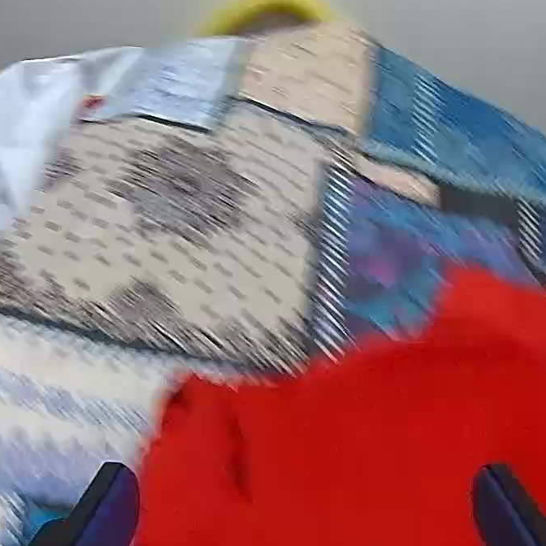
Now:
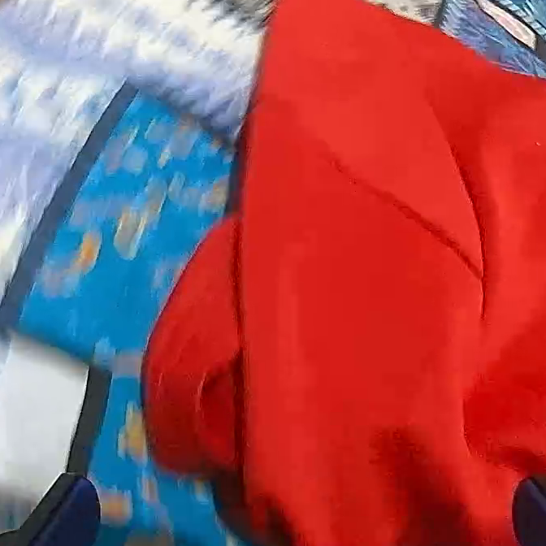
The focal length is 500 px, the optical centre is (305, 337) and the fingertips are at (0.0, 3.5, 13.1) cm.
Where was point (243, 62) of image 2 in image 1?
[127, 410]
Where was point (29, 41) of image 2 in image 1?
out of view
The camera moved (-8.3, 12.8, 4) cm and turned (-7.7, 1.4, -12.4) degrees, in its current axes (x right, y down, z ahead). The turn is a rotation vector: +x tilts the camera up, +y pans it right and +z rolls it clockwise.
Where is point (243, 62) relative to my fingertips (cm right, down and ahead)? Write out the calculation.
Match in image 1: (127, 410)
Lens distortion: too large to triangulate
Depth by eye ≈ 22.9 cm
Right of the camera ≈ -3.2 cm
Down from the camera ≈ -14.2 cm
Offset = (right, down, depth) − fingertips = (-3.2, -14.2, 22.9) − (0.0, 3.5, 13.1) = (-3.2, -17.7, 9.8) cm
Is that point where the fingertips would close? no
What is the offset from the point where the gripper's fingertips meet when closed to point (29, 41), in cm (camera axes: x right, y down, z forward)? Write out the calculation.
Match in image 1: out of view, so can't triangulate
Depth by eye ≈ 16.8 cm
Right of the camera ≈ -12.3 cm
Down from the camera ≈ -13.2 cm
Offset = (right, down, depth) − fingertips = (-12.3, -13.2, 16.8) − (0.0, 3.5, 13.1) = (-12.3, -16.7, 3.7) cm
Is that point where the fingertips would close? no
